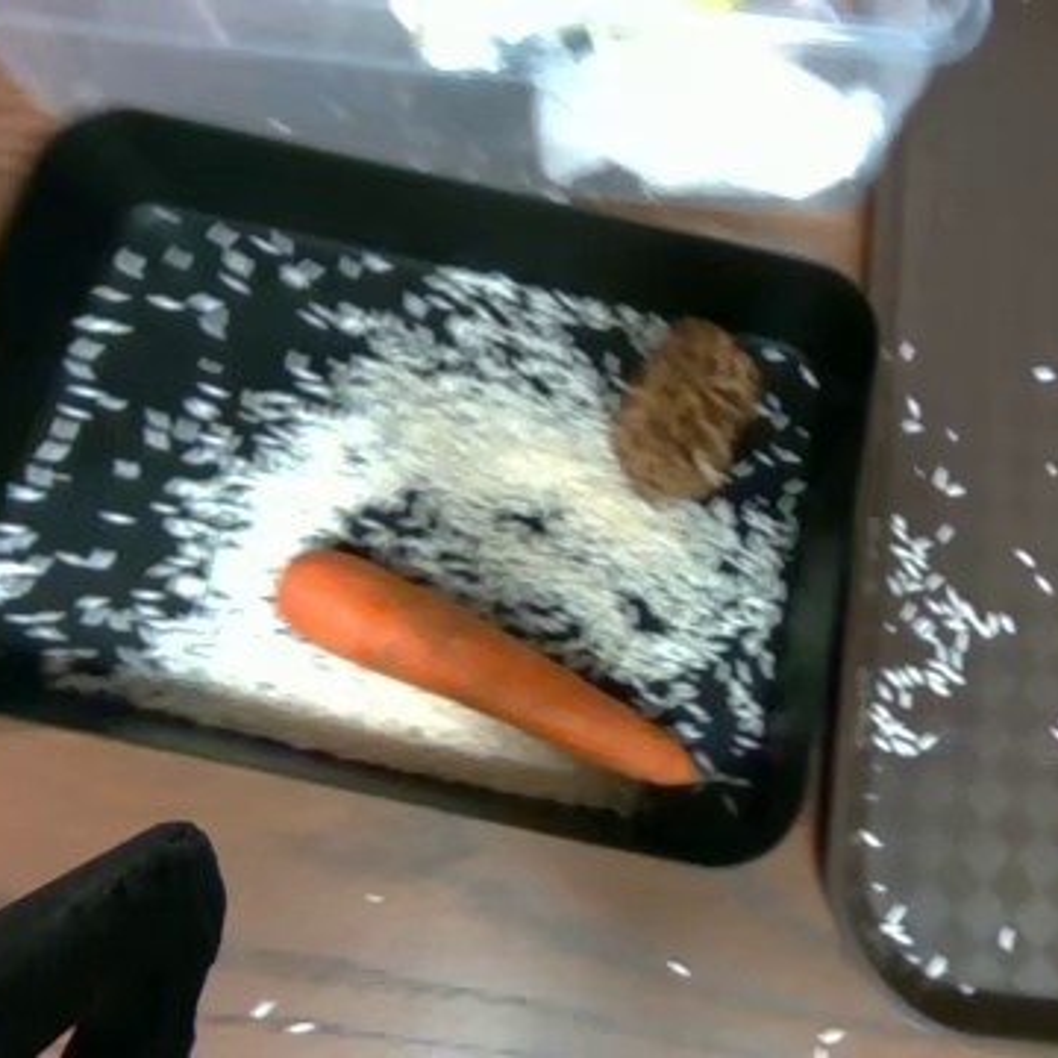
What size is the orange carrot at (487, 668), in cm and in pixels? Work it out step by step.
Actual span ≈ 13.2 cm
Edges: (282, 576), (692, 761)
Span in pixels = √((692 − 282)² + (761 − 576)²) = 450 px
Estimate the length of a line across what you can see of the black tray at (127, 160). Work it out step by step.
Actual span ≈ 19.0 cm
Edges: (305, 776), (434, 182)
Span in pixels = √((434 − 305)² + (776 − 182)²) = 608 px
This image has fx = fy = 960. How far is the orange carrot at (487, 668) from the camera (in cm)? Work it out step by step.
Depth = focal length × actual span / span in pixels = 960 × 13.2 / 450 = 28.2 cm
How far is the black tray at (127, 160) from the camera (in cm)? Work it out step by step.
Depth = focal length × actual span / span in pixels = 960 × 19.0 / 608 = 30.0 cm
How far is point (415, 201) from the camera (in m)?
0.312
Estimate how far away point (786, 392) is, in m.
0.334
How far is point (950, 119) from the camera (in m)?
0.369
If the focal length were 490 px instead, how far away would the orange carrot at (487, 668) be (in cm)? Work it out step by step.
Depth = focal length × actual span / span in pixels = 490 × 13.2 / 450 = 14.4 cm
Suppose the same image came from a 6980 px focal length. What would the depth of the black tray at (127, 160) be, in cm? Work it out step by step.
Depth = focal length × actual span / span in pixels = 6980 × 19.0 / 608 = 218.1 cm
